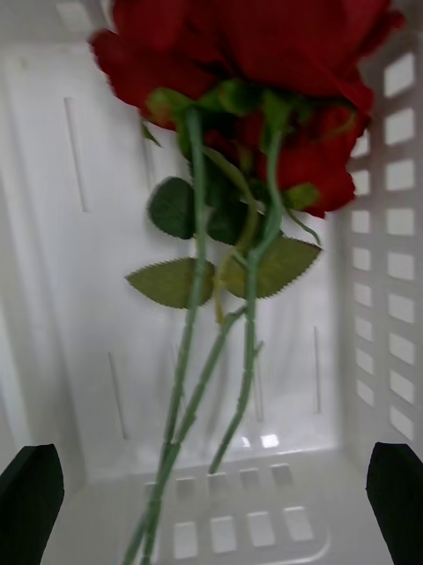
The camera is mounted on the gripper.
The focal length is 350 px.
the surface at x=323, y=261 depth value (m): 0.260
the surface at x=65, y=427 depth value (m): 0.267
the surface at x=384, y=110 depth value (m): 0.192
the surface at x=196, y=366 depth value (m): 0.268
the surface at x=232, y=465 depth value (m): 0.279
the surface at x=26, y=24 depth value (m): 0.194
